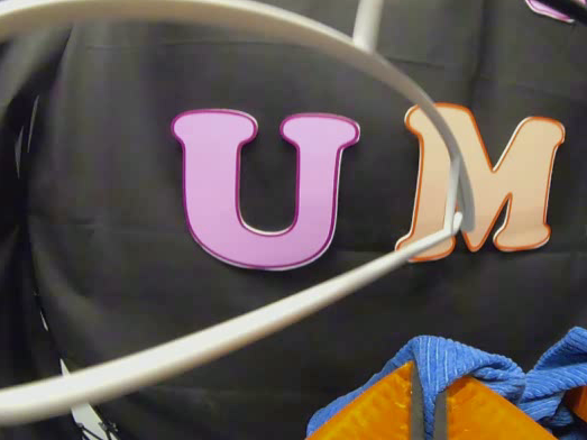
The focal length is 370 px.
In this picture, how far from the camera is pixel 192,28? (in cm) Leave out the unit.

52.4

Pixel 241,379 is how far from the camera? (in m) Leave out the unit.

0.623

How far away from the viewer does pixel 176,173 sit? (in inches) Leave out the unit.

22.1

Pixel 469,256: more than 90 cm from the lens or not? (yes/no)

no

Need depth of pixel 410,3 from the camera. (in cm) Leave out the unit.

50.2

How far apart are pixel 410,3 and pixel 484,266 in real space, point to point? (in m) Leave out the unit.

0.559

